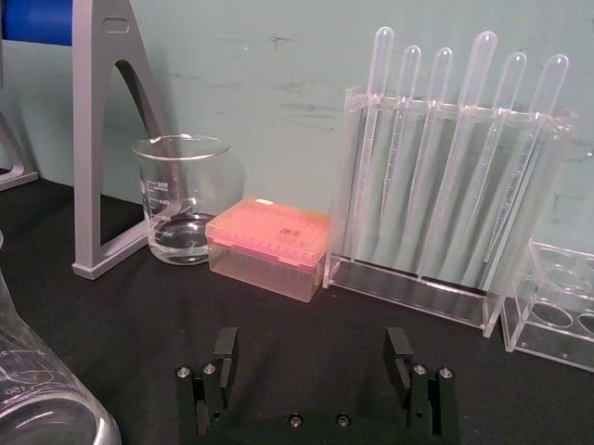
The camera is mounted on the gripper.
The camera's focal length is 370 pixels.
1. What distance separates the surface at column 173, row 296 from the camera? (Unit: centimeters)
34 cm.
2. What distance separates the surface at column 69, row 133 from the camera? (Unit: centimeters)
52 cm.
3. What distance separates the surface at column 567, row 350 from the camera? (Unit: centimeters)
29 cm.
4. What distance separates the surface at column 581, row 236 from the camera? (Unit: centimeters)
32 cm.
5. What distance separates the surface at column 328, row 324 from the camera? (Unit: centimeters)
32 cm.
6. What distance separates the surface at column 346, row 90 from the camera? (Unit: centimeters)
34 cm.
